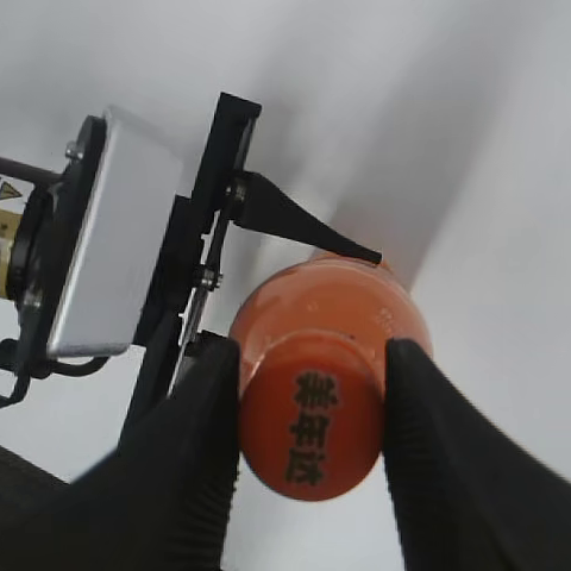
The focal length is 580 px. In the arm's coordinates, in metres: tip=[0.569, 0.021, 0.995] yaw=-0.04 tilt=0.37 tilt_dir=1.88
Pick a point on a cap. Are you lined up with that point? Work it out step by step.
Cap: pixel (312, 422)
Spot straight below the gripper: (314, 386)
Offset right in the picture ≈ 0.001 m
Offset up in the picture ≈ -0.003 m
Picture right, in the arm's axes = (cos(yaw), sin(yaw)) = (cos(-0.04), sin(-0.04)) = (0.999, -0.040)
Picture up, in the arm's axes = (-sin(yaw), cos(yaw)) = (0.040, 0.999)
Move = offset right × picture right + offset up × picture up = 0.001 × (0.999, -0.040) + (-0.003) × (0.040, 0.999) = (0.001, -0.003) m
Goal = tip + move = (0.569, 0.021) + (0.001, -0.003) = (0.570, 0.018) m
Length of the move = √(0.001² + (-0.003)²) = 0.003 m
Lined up (within 0.02 m)? 0.003 < 0.02, so yes
